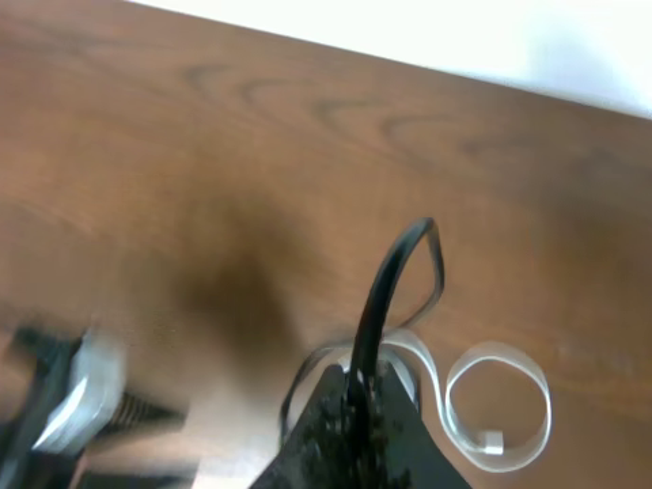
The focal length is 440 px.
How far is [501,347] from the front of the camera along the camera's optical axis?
0.468 m

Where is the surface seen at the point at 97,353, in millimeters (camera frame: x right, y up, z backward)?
(-136, -65, -268)

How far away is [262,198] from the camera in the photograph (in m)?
0.550

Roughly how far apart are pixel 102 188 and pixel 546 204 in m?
0.554

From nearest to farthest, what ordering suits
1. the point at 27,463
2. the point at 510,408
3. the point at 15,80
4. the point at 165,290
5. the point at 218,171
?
the point at 27,463, the point at 510,408, the point at 165,290, the point at 218,171, the point at 15,80

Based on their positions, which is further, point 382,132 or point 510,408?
point 382,132

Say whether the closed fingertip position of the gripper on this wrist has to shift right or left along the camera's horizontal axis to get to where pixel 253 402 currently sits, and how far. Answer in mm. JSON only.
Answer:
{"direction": "left", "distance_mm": 82}

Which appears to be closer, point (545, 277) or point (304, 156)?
point (545, 277)

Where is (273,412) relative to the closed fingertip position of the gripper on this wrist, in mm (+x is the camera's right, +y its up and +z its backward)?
(-60, -146, -382)

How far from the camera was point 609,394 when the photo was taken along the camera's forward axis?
1.449ft

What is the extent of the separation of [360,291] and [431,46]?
0.317 m

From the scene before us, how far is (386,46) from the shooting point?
0.571m

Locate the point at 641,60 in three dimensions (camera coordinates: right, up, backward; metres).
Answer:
(0.337, 0.196, -0.449)

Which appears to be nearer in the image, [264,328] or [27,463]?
[27,463]

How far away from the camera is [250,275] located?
1.719 feet

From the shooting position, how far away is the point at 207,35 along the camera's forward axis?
0.634m

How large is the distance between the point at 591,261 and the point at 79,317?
59.8cm

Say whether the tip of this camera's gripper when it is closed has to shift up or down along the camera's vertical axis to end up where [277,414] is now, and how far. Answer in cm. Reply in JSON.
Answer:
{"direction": "down", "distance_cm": 14.8}

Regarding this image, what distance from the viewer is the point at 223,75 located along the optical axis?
24.05 inches

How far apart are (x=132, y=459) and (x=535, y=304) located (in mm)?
469

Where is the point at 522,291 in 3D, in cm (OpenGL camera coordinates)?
(22.0, -5.3, -48.2)

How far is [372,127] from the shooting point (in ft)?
1.846

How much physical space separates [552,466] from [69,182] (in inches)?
25.89

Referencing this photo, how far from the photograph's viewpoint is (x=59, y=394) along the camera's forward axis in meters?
0.245

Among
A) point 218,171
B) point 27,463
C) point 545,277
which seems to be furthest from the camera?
point 218,171

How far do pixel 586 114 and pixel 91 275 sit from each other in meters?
0.643

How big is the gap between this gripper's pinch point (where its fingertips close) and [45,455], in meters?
0.256
